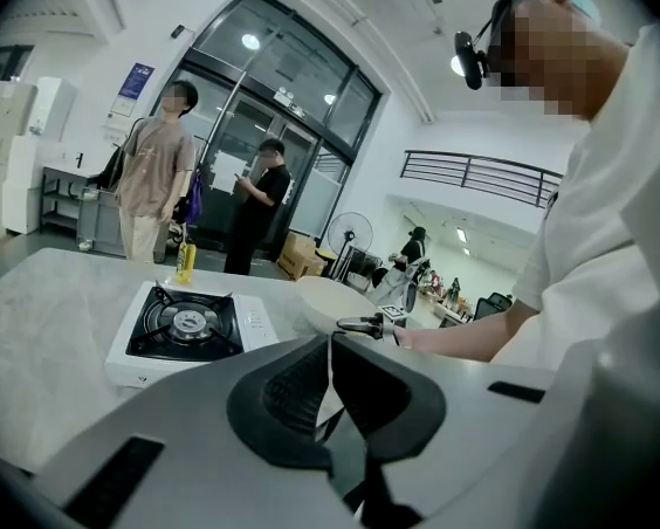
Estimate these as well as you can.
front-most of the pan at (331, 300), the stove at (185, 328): The stove
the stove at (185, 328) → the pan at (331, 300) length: 1.7 feet
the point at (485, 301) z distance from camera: 5.7 feet
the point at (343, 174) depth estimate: 11.6 feet
